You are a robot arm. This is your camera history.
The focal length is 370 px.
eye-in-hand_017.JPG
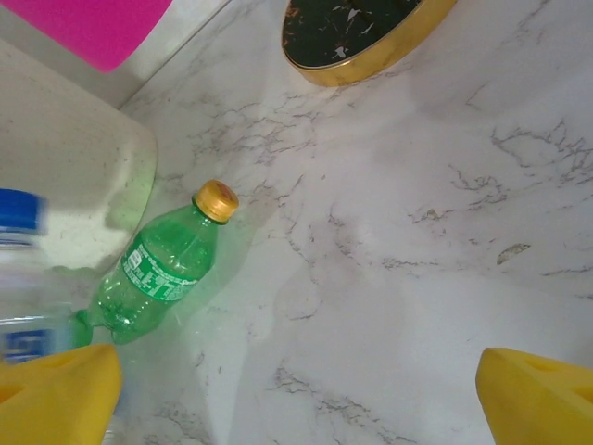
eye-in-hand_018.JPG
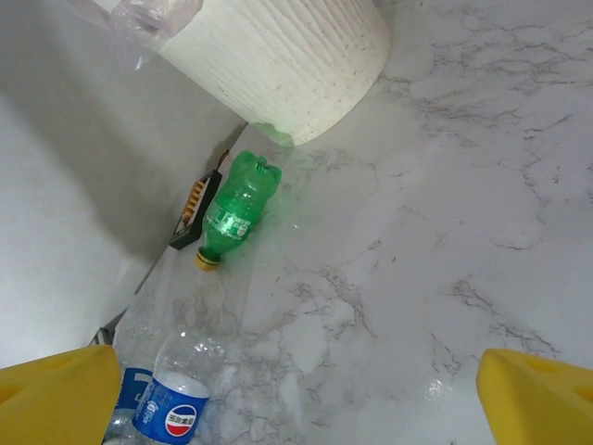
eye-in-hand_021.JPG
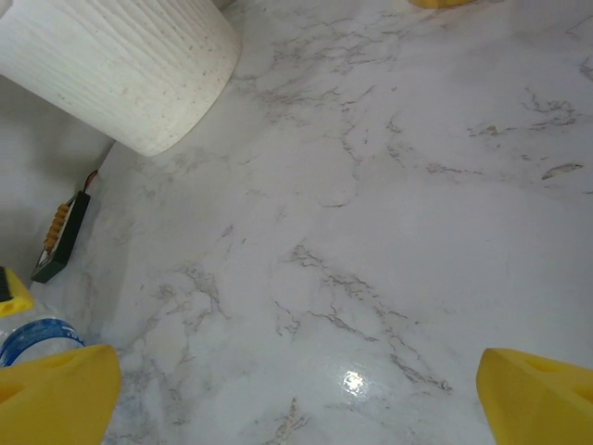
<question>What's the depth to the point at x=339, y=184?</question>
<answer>24.2 cm</answer>
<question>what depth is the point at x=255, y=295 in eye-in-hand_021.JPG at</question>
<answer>24.3 cm</answer>
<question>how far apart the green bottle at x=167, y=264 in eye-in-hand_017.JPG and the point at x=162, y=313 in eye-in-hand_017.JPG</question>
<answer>5.5 cm</answer>
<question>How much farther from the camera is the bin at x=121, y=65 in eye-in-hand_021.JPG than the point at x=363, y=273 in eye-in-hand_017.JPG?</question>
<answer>17.5 cm</answer>
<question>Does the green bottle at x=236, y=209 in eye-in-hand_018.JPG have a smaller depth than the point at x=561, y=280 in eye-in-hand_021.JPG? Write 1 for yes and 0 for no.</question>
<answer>0</answer>
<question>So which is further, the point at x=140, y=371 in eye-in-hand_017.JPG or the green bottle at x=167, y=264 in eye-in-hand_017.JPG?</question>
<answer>the point at x=140, y=371 in eye-in-hand_017.JPG</answer>
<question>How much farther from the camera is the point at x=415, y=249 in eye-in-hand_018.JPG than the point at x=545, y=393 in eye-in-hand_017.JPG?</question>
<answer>20.1 cm</answer>
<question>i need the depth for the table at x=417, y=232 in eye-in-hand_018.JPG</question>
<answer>27.7 cm</answer>
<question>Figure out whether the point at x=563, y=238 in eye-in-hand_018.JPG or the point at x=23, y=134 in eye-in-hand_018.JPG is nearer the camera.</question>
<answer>the point at x=563, y=238 in eye-in-hand_018.JPG</answer>
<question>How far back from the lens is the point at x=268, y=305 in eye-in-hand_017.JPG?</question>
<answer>24.7 cm</answer>
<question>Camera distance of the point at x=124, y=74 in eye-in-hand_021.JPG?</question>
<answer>38.7 cm</answer>
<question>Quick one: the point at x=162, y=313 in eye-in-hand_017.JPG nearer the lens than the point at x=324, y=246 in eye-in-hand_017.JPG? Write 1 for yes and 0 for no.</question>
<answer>0</answer>
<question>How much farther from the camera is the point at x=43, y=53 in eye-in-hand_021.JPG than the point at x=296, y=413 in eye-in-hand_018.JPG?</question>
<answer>8.6 cm</answer>
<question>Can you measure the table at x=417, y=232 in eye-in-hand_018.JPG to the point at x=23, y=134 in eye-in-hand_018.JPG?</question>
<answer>63.1 cm</answer>
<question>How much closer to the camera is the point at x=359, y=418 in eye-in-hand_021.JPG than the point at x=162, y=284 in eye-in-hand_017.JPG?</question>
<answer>10.0 cm</answer>
